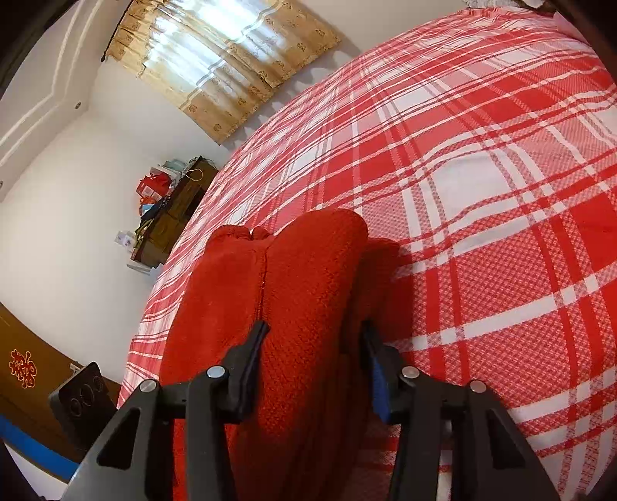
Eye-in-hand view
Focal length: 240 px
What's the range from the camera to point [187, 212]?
Approx. 76.6 inches

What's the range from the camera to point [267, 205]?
Approx. 12.0 inches

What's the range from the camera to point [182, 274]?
Approx. 19.8 inches

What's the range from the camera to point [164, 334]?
Approx. 16.2 inches

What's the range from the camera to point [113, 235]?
Approx. 68.7 inches

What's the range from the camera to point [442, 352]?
Approx. 3.3 inches

